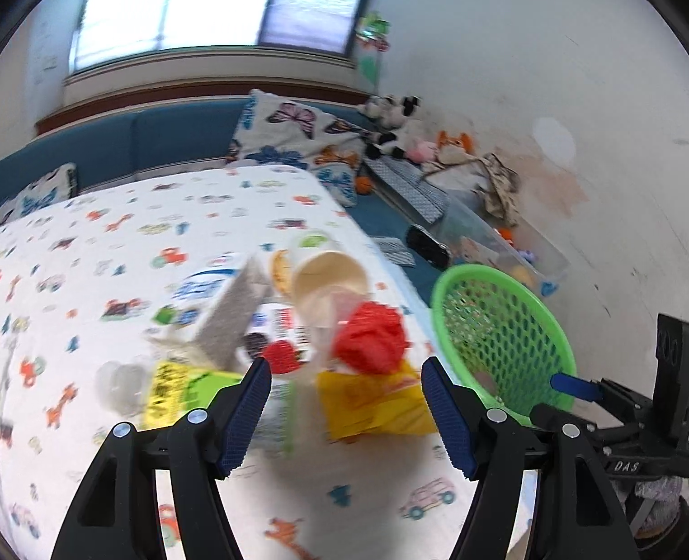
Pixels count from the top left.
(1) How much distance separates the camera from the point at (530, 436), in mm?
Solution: 63 mm
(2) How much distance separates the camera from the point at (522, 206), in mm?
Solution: 867 mm
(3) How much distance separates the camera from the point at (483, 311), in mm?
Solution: 456 mm
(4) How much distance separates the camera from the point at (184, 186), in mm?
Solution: 417 mm
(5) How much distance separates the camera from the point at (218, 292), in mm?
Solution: 195 mm
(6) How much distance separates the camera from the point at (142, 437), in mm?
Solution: 61 mm
